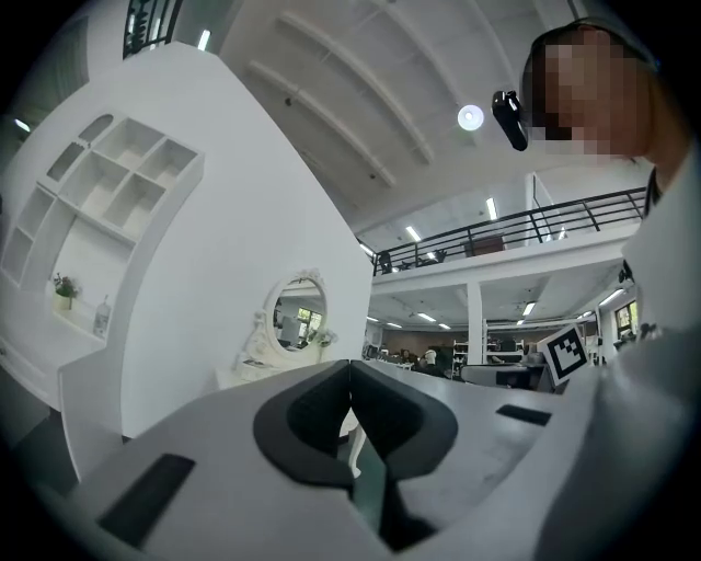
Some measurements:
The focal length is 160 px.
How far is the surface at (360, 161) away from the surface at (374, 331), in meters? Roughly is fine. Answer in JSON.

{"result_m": 6.4}

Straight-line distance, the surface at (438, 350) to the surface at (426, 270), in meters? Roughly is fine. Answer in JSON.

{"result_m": 5.0}

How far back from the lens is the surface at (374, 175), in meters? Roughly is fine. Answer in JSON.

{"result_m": 4.7}

